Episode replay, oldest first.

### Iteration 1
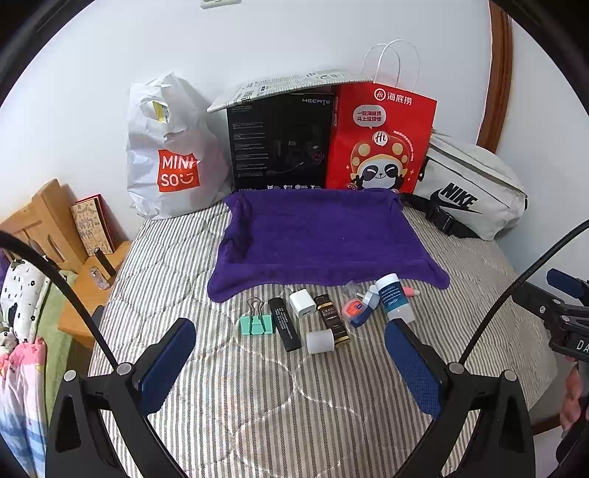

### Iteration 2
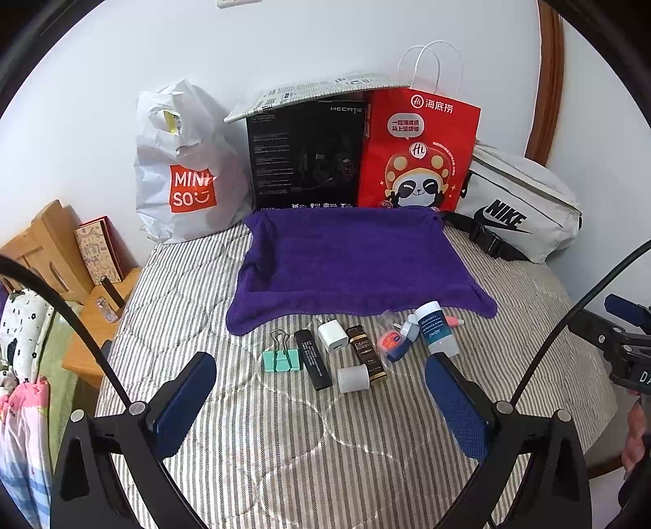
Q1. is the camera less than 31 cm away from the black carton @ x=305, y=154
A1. No

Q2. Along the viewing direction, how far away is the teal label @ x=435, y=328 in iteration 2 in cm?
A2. It's 27.8 cm away.

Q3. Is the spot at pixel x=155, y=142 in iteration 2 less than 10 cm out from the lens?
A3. No

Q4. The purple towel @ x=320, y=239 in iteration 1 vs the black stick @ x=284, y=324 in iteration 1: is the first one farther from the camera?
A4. Yes

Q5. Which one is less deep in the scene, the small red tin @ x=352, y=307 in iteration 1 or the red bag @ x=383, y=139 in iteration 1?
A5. The small red tin is the nearer one.

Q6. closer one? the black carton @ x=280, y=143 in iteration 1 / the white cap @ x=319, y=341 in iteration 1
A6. Pretty sure it's the white cap.

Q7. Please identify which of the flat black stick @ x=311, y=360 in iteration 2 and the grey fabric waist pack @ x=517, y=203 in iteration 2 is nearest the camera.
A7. The flat black stick, I think.

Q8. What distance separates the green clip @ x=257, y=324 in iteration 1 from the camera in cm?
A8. The camera is 28.4 cm from the green clip @ x=257, y=324 in iteration 1.

